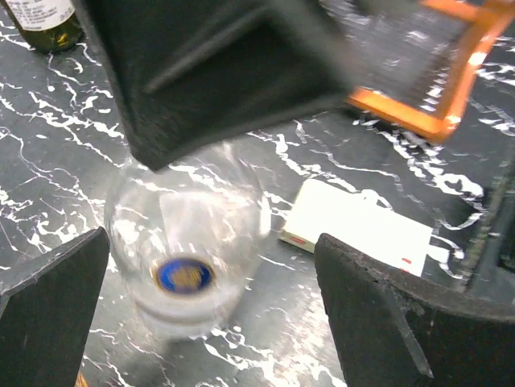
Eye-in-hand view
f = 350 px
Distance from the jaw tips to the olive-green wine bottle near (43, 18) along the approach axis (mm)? Approx. 276 mm.
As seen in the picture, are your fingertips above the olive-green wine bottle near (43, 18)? No.
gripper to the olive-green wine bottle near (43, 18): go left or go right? Should be left.
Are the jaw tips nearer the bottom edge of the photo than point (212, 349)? No.
